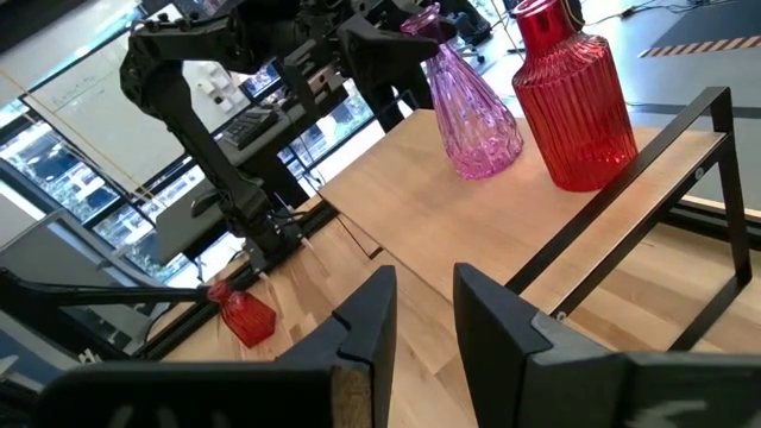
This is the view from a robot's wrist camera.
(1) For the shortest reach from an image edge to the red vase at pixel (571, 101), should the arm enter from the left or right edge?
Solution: Right.
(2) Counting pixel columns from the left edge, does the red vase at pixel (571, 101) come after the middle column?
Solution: Yes.
